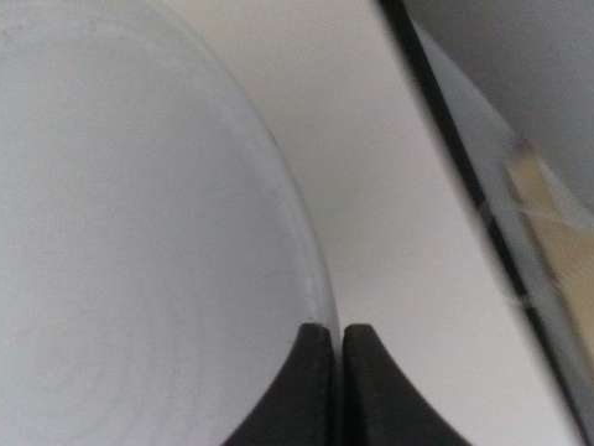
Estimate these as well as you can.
camera depth of pixel (375, 415): 8 cm
distance from camera to the grey bowl at (82, 248): 15 cm
camera-to-pixel (14, 110) distance: 15 cm
depth at pixel (292, 83): 21 cm
